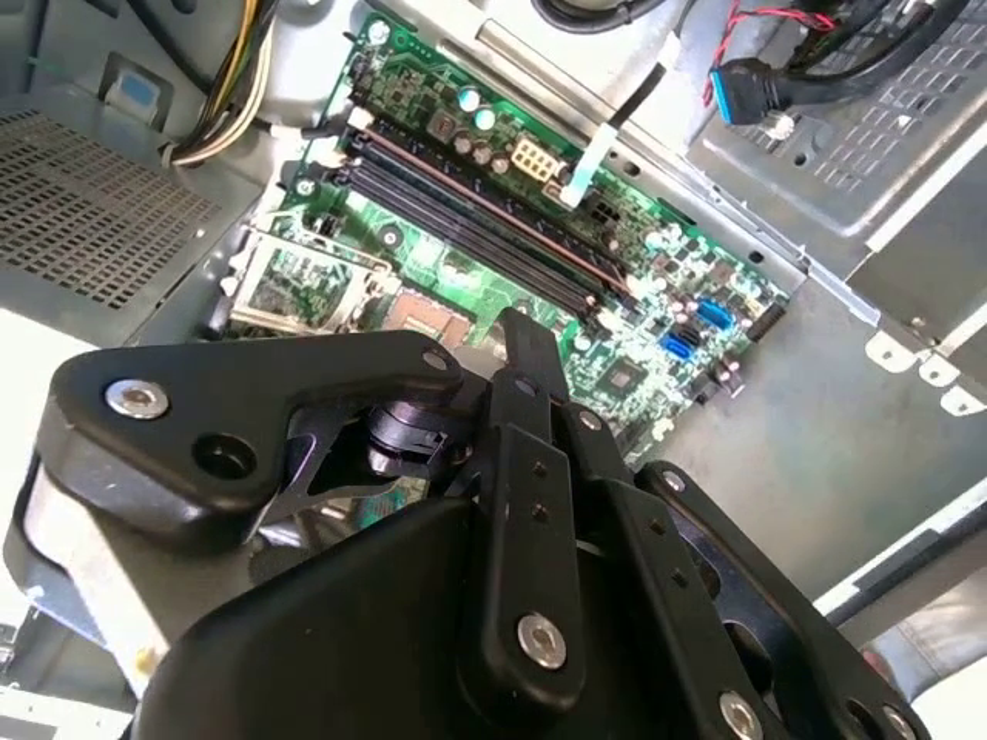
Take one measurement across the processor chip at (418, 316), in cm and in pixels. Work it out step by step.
Actual size: about 3.9 cm
Edges: (392, 308), (466, 332)
Apparent size = sqrt((466 - 392)^2 + (332 - 308)^2) = 78 px
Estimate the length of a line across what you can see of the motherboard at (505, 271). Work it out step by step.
Actual size: about 24.7 cm
Edges: (301, 167), (738, 391)
Apparent size = sqrt((738 - 301)^2 + (391 - 167)^2) = 491 px
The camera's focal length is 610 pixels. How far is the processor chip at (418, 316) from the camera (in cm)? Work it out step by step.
Depth = focal length * actual size / apparent size = 610 * 3.9 / 78 = 30.5 cm
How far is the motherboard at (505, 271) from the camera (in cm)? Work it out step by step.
Depth = focal length * actual size / apparent size = 610 * 24.7 / 491 = 30.7 cm
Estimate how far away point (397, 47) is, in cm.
24.7
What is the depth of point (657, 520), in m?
0.093
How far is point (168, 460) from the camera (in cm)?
6.5
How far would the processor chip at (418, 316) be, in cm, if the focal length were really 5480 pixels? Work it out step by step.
Depth = focal length * actual size / apparent size = 5480 * 3.9 / 78 = 274.0 cm
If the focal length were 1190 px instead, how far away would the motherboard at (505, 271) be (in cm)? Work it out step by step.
Depth = focal length * actual size / apparent size = 1190 * 24.7 / 491 = 59.9 cm
